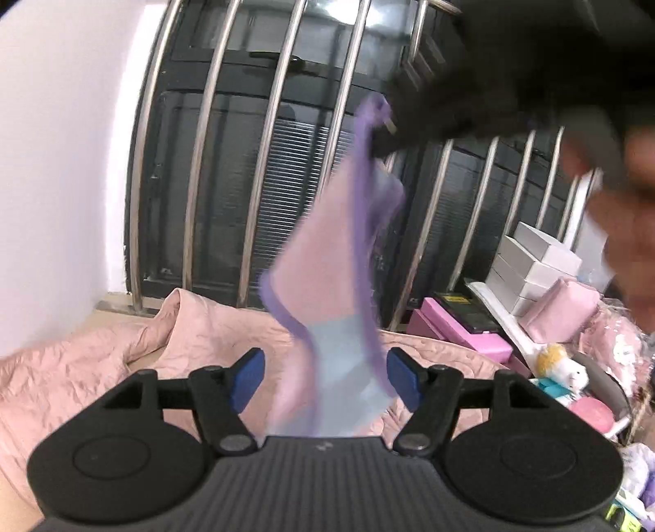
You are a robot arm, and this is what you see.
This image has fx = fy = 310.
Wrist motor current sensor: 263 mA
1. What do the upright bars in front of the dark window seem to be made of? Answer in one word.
Metal
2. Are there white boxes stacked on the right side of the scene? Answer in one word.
Yes
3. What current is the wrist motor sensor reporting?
The wrist motor sensor is reporting 263 mA.
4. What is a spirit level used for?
A spirit level is used to check whether a surface is perfectly horizontal or vertical.
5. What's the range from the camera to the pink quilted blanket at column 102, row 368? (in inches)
16.0 inches.
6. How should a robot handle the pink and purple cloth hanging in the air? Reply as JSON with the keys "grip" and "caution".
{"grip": "pinch a fold of the fabric gently but firmly", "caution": "keep the loose end from snagging on the bars"}
